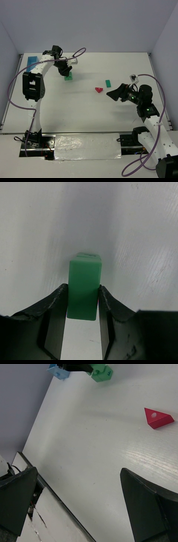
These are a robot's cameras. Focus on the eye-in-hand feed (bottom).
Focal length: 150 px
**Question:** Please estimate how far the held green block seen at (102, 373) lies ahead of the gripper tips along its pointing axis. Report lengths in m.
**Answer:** 0.377 m

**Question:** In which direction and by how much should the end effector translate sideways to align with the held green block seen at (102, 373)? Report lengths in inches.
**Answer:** 2.4 in to the right

